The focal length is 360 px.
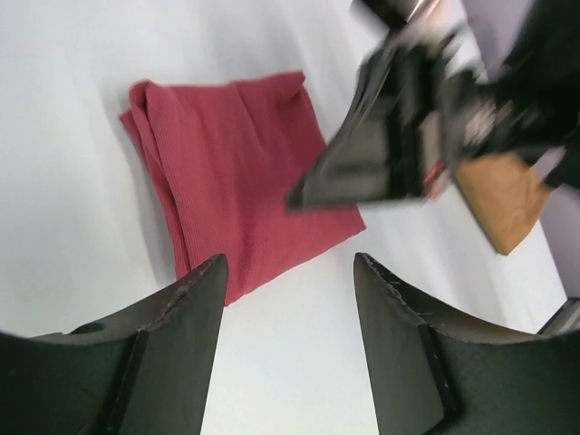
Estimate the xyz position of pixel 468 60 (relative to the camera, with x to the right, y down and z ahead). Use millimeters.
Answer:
(301, -274, 601)

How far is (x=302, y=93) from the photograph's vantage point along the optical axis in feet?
1.133

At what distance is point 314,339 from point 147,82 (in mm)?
253

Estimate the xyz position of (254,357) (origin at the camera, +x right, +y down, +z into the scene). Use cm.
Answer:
(-3.1, 11.2, 29.3)

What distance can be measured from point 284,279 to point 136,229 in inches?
5.15

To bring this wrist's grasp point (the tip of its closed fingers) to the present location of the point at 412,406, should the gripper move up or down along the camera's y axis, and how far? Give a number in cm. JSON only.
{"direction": "down", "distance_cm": 2.3}

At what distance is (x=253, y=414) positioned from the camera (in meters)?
0.284

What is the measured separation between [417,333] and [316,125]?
0.299 metres

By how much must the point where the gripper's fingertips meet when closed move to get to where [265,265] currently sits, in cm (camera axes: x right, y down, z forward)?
(-2.0, 1.9, 14.1)

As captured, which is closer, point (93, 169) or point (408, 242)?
point (93, 169)

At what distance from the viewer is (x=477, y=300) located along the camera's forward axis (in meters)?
0.472

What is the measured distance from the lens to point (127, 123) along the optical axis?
10.64 inches

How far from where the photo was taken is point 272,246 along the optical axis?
29.4 centimetres

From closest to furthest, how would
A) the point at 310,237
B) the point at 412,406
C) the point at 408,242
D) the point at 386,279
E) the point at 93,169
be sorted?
1. the point at 412,406
2. the point at 386,279
3. the point at 93,169
4. the point at 310,237
5. the point at 408,242

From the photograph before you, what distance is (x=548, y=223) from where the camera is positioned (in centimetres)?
64.9

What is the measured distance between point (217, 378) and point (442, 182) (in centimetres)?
21.6

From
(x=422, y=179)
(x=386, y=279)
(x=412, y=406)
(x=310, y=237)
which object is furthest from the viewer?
(x=310, y=237)

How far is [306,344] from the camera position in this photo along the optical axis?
32.1 centimetres

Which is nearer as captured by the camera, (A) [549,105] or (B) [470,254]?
(A) [549,105]

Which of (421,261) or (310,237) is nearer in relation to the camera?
(310,237)

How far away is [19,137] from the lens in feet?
0.784

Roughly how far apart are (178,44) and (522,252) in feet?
1.834

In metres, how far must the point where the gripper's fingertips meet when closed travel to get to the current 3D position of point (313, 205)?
0.073

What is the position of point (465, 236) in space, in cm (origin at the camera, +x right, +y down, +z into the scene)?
(23.5, 2.0, 48.1)

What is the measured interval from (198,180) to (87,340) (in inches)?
8.46

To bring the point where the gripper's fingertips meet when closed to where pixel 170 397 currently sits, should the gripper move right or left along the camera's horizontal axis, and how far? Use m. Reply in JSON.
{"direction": "left", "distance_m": 0.026}

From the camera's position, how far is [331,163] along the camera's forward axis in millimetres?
213
